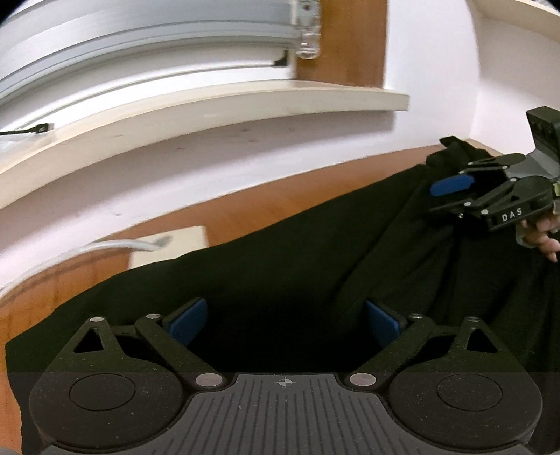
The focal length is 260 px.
pixel 139,182 depth value - 21.6cm
pixel 171,299 z distance from camera - 14.4cm
camera-to-pixel 110,319 distance - 12.6cm
pixel 121,215 depth - 21.9cm
estimated depth of pixel 394,74 - 32.8cm
